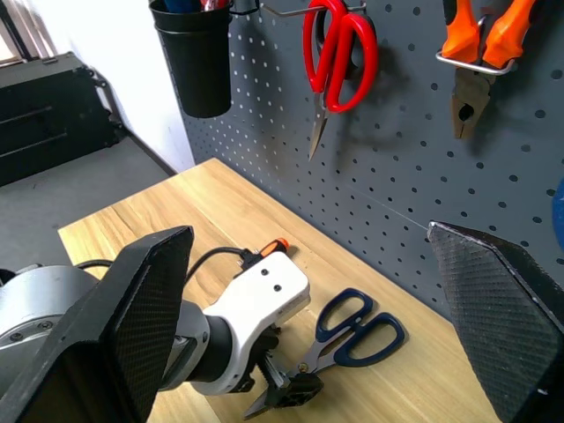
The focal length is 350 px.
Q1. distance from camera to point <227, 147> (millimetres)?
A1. 649 millimetres

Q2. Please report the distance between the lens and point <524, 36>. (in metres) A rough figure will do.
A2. 0.21 metres

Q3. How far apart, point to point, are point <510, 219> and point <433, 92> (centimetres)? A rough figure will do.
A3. 12 centimetres

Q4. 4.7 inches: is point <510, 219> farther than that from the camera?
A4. yes

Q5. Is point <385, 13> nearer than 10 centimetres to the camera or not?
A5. no

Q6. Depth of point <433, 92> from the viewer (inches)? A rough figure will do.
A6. 11 inches

